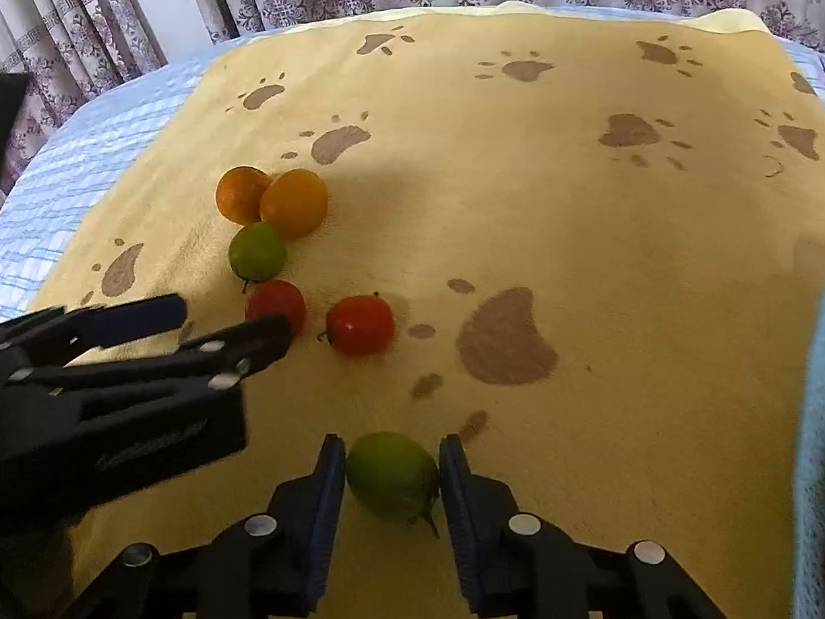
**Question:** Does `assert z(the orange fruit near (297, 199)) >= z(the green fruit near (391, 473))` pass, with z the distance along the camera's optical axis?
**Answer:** Yes.

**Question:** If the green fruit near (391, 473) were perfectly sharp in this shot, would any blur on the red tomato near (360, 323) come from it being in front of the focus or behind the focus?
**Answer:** Behind the focus.

